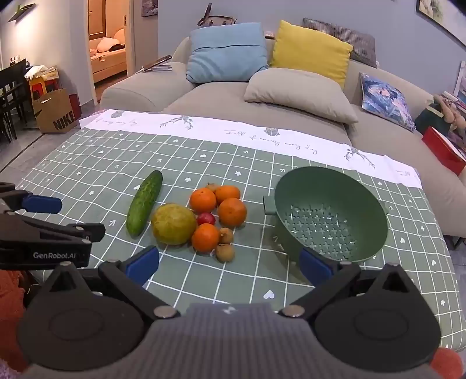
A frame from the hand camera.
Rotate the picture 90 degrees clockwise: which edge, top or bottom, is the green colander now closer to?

Bottom.

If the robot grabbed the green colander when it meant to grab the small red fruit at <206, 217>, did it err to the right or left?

Right.

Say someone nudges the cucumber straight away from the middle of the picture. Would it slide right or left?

Left.

